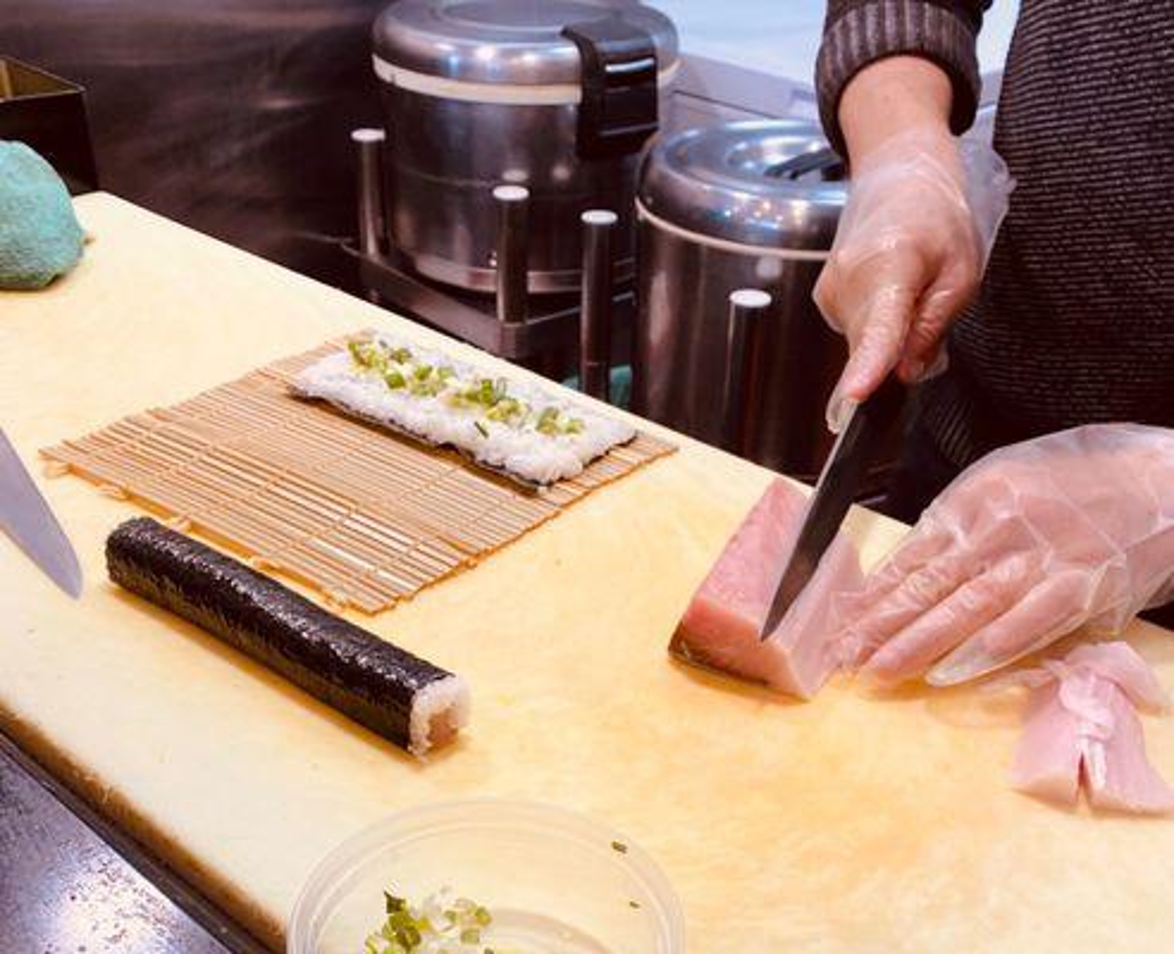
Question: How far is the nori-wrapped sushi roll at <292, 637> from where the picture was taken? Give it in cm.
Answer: 90.1 centimeters.

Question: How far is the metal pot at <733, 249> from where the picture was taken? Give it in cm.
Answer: 143.7 centimeters.

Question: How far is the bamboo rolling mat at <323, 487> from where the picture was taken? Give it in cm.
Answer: 104.9 centimeters.

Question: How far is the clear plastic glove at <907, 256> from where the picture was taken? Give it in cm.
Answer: 96.8 centimeters.

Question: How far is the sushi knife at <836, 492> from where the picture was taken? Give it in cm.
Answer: 91.2 centimeters.

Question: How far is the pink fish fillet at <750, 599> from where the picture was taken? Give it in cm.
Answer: 92.6 centimeters.

